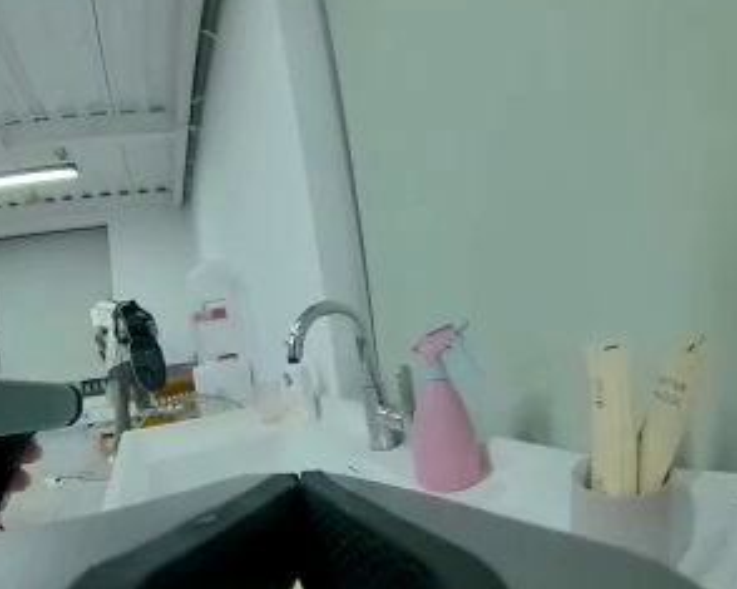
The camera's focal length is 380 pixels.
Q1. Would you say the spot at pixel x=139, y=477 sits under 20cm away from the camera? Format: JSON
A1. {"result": false}

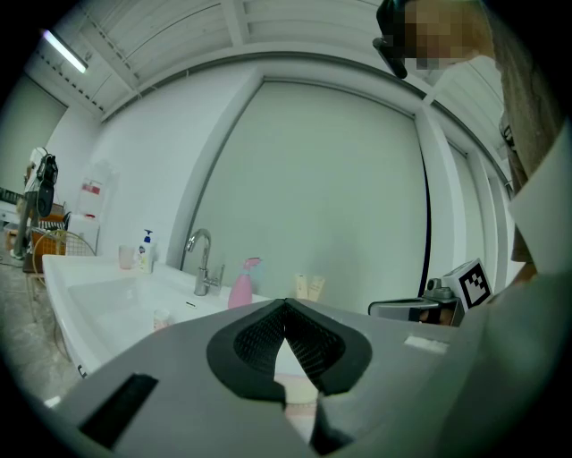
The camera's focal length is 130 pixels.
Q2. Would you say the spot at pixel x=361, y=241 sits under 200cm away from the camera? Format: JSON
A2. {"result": true}

